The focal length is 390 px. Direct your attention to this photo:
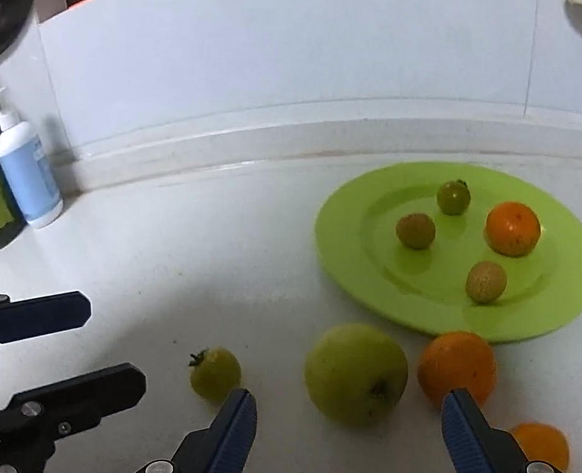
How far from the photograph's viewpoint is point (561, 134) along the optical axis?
0.385 metres

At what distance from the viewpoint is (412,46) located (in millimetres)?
372

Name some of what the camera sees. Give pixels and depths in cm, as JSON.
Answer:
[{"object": "white bottle", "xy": [27, 172], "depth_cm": 38.9}, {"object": "stem", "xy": [198, 359], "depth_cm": 19.7}, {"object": "big green apple", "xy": [356, 374], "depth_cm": 15.7}, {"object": "green plate", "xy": [343, 249], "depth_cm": 27.1}]

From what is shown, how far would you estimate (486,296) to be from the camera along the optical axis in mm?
213

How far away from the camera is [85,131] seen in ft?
1.487

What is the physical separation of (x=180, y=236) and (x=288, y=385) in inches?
7.64

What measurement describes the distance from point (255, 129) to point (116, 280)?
0.227m

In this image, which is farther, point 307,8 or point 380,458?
point 307,8

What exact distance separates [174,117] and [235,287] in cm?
26.6

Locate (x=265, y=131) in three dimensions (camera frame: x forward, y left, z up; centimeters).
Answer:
(43.2, 3.1, 12.1)

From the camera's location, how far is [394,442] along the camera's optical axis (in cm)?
16.4

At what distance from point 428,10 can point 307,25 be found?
130 mm

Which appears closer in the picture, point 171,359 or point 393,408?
point 393,408

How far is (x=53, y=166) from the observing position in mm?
469

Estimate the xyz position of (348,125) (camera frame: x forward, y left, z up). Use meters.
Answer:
(0.420, -0.062, 0.126)

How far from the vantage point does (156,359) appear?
23.2 cm

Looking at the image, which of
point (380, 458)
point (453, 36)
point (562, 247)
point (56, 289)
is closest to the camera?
point (380, 458)

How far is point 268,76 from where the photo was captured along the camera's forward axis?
16.05 inches
